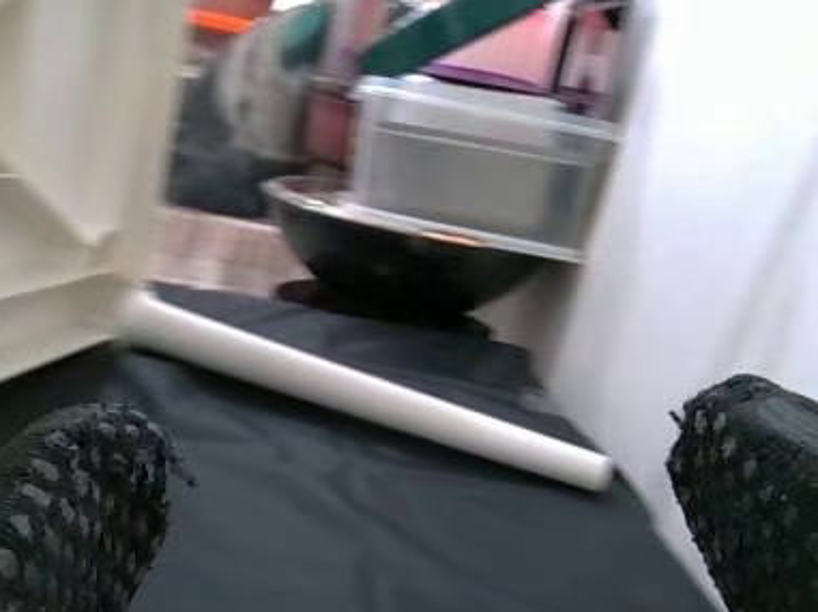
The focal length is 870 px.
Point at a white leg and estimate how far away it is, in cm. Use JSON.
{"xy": [162, 327], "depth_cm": 63.5}
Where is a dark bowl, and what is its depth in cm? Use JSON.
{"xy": [419, 273], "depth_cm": 94.0}
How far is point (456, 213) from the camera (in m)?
0.916
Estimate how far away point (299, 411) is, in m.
0.616
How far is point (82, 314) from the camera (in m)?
0.570
